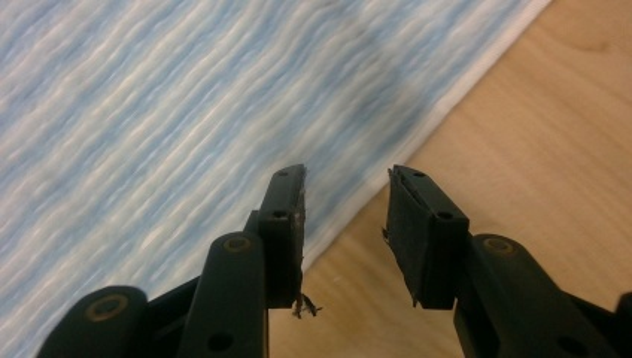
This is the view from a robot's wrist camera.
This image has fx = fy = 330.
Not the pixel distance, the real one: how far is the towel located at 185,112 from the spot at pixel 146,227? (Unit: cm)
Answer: 5.4 cm.
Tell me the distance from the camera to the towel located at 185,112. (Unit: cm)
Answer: 14.5 cm.
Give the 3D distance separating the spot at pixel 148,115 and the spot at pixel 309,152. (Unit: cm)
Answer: 7.4 cm.
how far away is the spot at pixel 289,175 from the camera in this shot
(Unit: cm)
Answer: 9.8 cm.
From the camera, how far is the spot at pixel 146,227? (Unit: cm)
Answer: 14.4 cm.
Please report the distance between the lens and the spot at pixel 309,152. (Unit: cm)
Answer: 14.6 cm.
